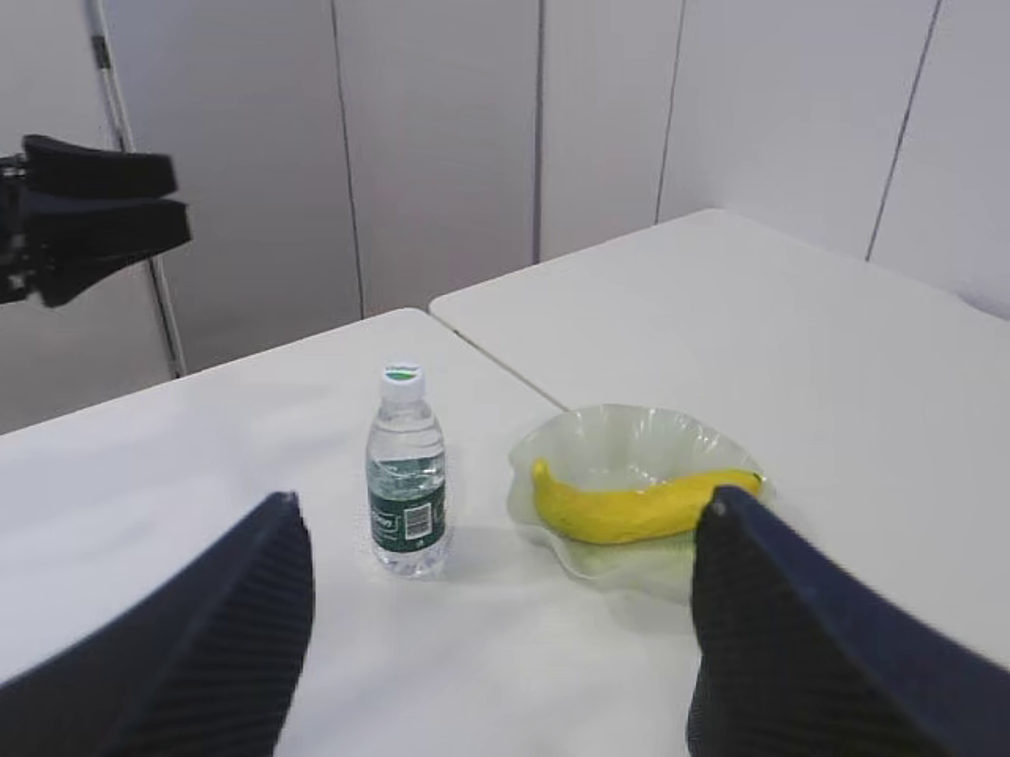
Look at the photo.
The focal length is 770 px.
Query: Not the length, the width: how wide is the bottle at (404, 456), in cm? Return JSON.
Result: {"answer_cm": 5.7}
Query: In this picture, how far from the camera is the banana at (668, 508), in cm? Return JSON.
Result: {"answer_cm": 63.9}
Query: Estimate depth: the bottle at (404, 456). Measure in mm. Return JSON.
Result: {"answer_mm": 564}
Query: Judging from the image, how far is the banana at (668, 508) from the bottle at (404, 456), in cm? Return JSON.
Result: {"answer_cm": 22.7}
